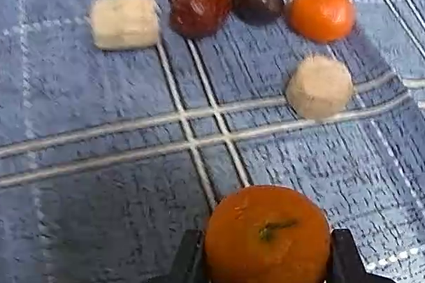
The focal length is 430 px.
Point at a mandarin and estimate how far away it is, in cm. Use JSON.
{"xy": [268, 249], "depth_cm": 10.1}
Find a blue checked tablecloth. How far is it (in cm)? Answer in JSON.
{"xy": [61, 162], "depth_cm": 16.3}
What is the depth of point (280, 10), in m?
0.22
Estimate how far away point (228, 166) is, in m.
0.18
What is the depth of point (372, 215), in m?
0.18
